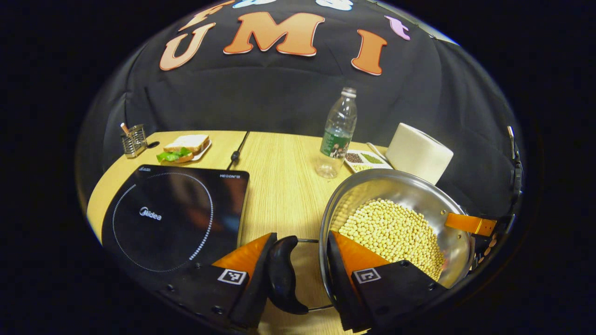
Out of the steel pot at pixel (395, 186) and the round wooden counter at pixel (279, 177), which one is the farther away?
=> round wooden counter
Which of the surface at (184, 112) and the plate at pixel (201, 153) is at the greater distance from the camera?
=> surface at (184, 112)
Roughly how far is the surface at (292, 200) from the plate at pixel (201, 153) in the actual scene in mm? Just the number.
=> 281
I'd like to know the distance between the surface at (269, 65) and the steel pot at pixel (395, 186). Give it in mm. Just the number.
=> 617
